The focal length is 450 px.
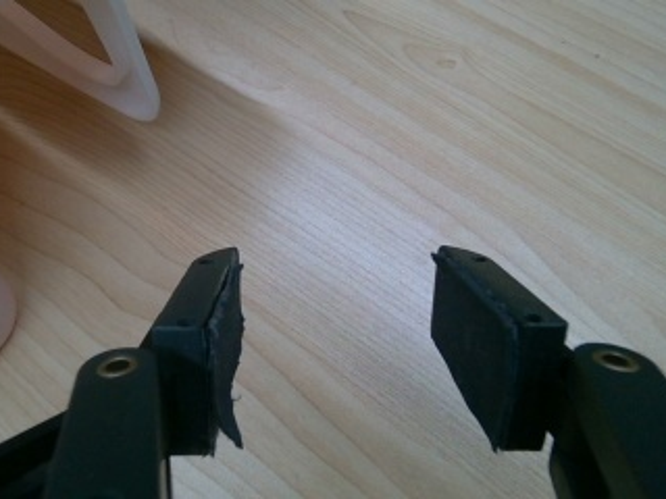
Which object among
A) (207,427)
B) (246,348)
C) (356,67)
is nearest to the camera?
(207,427)

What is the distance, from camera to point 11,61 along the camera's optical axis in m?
0.220

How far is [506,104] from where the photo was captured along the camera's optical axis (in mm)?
224

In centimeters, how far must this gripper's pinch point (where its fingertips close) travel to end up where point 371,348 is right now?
7.3

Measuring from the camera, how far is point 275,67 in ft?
0.741

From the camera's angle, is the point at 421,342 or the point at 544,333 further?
the point at 421,342

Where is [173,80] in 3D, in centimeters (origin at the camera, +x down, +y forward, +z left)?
(-8.5, 22.0, 8.0)

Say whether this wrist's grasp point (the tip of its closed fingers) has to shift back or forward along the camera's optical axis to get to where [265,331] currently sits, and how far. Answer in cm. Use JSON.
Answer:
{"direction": "forward", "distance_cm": 6.4}

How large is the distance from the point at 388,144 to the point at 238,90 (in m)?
0.078

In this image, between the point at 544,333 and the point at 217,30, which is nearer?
the point at 544,333

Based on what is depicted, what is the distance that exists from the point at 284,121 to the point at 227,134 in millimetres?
27

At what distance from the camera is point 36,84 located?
0.707 ft

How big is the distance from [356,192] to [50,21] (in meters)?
0.191

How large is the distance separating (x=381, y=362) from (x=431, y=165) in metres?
0.092

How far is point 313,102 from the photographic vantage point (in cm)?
21.9

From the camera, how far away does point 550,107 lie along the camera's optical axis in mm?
225

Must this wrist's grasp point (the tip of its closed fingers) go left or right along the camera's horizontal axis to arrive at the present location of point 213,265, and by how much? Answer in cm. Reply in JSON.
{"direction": "left", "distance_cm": 2.6}

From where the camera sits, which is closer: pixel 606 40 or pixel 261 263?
pixel 261 263

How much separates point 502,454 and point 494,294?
110 millimetres

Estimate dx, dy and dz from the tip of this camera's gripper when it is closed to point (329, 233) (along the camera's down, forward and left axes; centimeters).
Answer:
(-1.3, 8.1, 0.2)

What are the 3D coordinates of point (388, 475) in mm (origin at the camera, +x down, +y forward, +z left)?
(80, 161, -19)

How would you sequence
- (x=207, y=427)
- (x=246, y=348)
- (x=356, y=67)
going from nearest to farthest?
(x=207, y=427), (x=246, y=348), (x=356, y=67)

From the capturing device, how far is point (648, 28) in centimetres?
24.7

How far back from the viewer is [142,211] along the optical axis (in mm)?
193

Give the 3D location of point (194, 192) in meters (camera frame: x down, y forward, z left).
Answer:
(-0.026, 0.197, 0.062)

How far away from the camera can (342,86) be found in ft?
0.734

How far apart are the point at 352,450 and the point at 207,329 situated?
0.370ft
